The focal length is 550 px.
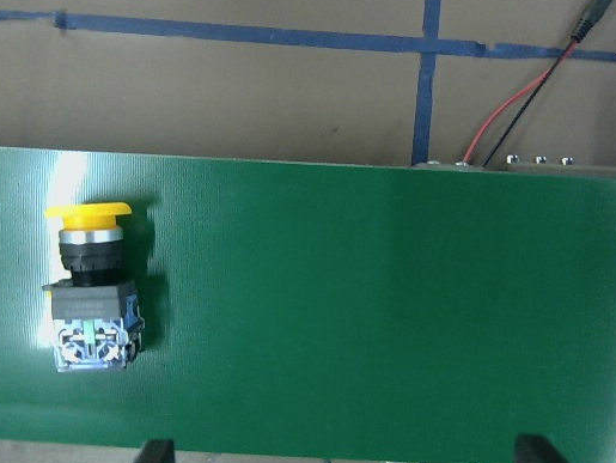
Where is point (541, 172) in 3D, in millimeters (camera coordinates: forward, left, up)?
(283, -119, 30)

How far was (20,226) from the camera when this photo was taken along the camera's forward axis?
0.937ft

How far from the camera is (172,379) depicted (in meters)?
0.283

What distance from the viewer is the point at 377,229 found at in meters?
0.283

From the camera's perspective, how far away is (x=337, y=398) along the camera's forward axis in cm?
28.2

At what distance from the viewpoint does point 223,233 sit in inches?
11.21

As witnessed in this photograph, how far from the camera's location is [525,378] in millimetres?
281

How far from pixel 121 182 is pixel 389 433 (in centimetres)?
18.9

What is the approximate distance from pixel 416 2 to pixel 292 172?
0.157 m

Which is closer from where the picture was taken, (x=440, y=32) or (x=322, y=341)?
(x=322, y=341)

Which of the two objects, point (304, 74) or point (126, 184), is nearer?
point (126, 184)

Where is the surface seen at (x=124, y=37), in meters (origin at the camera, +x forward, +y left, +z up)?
(0.358, 0.118, 0.124)

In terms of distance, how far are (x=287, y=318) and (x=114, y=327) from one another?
85 mm

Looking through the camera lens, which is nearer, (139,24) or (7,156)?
(7,156)

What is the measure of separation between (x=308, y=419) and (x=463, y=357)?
86 mm

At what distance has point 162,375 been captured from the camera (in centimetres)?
28.3

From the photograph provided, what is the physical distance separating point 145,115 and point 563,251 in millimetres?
261

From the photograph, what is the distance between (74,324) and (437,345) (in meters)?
0.181

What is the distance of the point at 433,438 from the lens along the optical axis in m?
0.280

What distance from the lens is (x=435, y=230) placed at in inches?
11.15

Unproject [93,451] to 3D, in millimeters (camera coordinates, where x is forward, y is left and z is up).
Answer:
(354, 139, -143)
